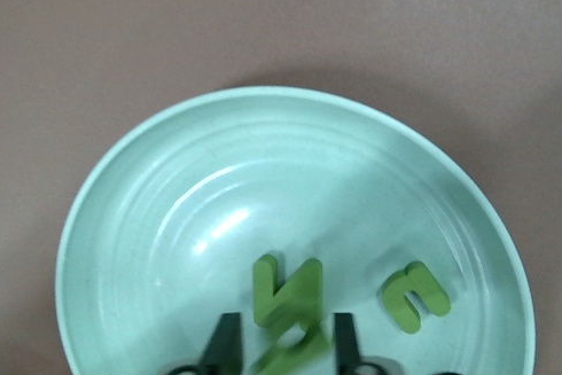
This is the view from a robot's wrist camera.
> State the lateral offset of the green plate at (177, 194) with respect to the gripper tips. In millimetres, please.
Left by 51 mm
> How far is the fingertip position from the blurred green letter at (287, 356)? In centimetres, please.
Around 3.6 cm
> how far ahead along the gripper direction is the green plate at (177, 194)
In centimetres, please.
Around 4.0 cm
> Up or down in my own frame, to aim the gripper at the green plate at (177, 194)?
Up
